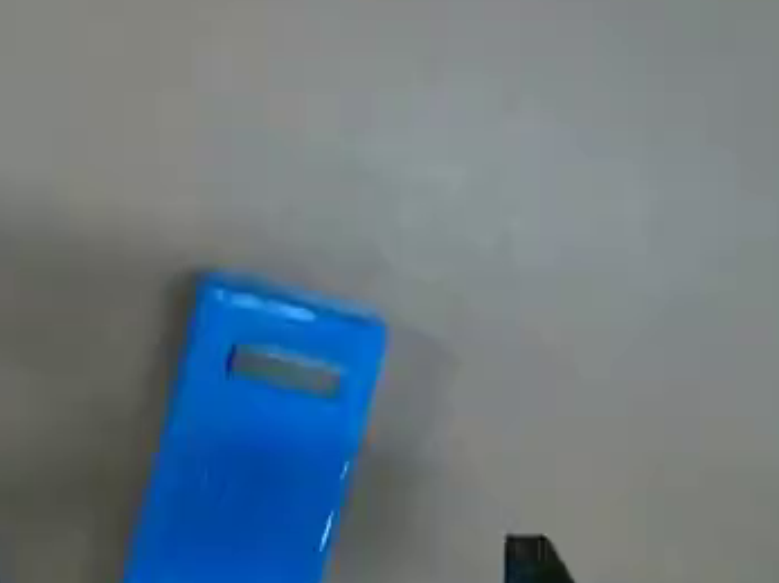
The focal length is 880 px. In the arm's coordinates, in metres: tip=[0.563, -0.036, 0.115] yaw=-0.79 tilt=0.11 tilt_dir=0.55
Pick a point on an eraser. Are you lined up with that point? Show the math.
Eraser: pixel (253, 485)
Where the gripper would land: (268, 445)
Offset right in the image ≈ -0.003 m
Offset up in the image ≈ -0.011 m
Image right, in the arm's axes = (cos(yaw), sin(yaw)) = (cos(-0.79), sin(-0.79)) = (0.704, -0.710)
Image up, in the arm's axes = (-sin(yaw), cos(yaw)) = (0.710, 0.704)
Move = offset right * image right + offset up * image up = -0.003 * (0.704, -0.710) + (-0.011) * (0.710, 0.704) = (-0.010, -0.006) m
Goal = tip + move = (0.563, -0.036) + (-0.010, -0.006) = (0.553, -0.042) m
Distance to move = sqrt((-0.010)^2 + (-0.006)^2) = 0.012 m
Lined up (within 0.02 m)? 0.012 < 0.02, so yes
